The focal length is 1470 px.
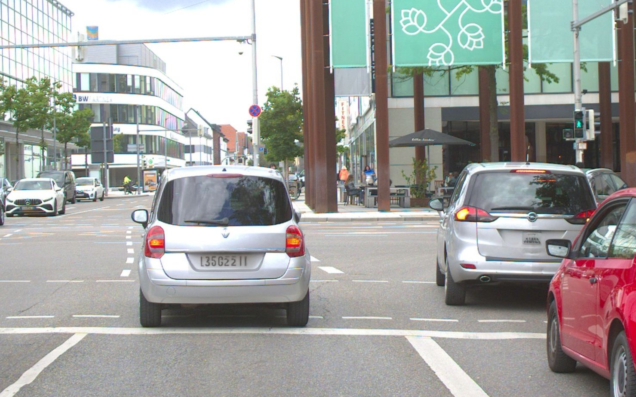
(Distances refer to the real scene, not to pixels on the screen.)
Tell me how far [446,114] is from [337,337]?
168ft

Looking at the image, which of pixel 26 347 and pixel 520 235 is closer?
pixel 26 347

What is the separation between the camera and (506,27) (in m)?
47.6

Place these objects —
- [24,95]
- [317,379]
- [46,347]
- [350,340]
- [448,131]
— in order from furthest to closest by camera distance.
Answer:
[24,95] > [448,131] > [350,340] > [46,347] > [317,379]

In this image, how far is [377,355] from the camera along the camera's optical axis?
12485 mm

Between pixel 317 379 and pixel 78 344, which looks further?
pixel 78 344

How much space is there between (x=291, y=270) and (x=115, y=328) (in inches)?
79.1

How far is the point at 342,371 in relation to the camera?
1143cm

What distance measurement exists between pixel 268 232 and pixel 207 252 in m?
0.58

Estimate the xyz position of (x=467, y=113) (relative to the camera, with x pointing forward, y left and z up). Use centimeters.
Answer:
(6465, -655, 371)

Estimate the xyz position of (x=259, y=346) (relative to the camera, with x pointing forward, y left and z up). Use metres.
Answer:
(12.93, 0.51, -1.29)

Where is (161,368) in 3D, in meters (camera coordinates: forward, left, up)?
(11.65, 1.24, -1.34)

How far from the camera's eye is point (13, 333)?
45.6 ft

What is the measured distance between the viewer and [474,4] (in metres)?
47.5

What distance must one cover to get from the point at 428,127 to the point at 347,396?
5487 cm

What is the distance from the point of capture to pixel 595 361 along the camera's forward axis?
10.0 m

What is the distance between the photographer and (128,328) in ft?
47.2

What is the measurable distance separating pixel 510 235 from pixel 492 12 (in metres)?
32.2

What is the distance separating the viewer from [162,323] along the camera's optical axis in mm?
13865

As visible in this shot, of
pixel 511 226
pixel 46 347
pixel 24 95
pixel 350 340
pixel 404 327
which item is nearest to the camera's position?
pixel 46 347

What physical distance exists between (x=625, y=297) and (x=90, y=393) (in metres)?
3.77

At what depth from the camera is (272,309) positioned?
13655 millimetres

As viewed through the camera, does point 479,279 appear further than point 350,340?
Yes
